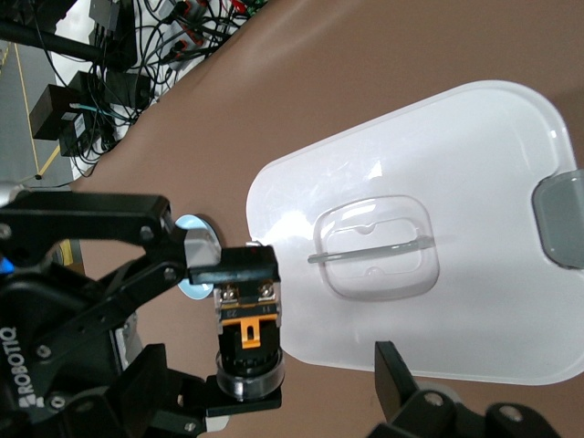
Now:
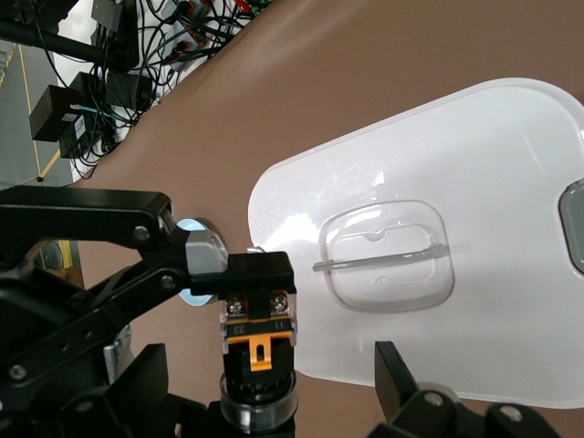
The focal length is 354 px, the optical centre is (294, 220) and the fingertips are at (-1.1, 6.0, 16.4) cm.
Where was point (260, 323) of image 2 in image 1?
[249, 307]
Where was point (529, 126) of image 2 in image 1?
[506, 126]
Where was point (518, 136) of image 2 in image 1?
[496, 135]
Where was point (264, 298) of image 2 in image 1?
[253, 286]
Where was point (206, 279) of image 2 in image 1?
[202, 271]
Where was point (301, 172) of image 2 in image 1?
[296, 169]
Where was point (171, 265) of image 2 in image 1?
[172, 259]
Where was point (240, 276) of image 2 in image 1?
[232, 268]
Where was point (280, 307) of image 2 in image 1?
[267, 293]
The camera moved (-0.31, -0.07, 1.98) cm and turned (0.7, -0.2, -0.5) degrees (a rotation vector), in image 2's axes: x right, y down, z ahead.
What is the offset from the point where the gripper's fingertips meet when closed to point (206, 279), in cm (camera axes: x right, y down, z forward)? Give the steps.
Match in image 1: (202, 271)
Lens distortion: small
Corrected for the turn = (202, 271) rotated by (-0.7, 0.2, 0.5) degrees = (203, 275)
Shift in y = 275 − 279 = -4 px, too small to triangulate
Estimated depth ≈ 14.6 cm
Right of the camera = (x − centre x) × depth ÷ focal length = (206 − 294) × 14.6 ÷ 354 = -3.6 cm
Down from the camera = (y − centre y) × depth ÷ focal length = (279 − 220) × 14.6 ÷ 354 = 2.4 cm
Offset = (right, down, depth) − fingertips = (-3.6, 2.4, 14.6) − (-1.1, 6.0, 16.4) = (-2.5, -3.6, -1.8) cm
Between the fingers? no
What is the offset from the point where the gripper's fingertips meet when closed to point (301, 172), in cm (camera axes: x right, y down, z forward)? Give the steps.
Match in image 1: (296, 169)
Lens distortion: small
Corrected for the turn = (296, 169) rotated by (-0.7, 0.2, 0.5) degrees = (298, 173)
Shift in x = 298 − 301 = -3 px, too small to triangulate
Estimated depth ≈ 37.0 cm
Right of the camera = (x − centre x) × depth ÷ focal length = (301 − 294) × 37.0 ÷ 354 = 0.7 cm
Down from the camera = (y − centre y) × depth ÷ focal length = (172 − 220) × 37.0 ÷ 354 = -5.0 cm
Offset = (right, down, depth) − fingertips = (0.7, -5.0, 37.0) − (-1.1, 6.0, 16.4) = (1.8, -11.0, 20.6) cm
Between the fingers? no
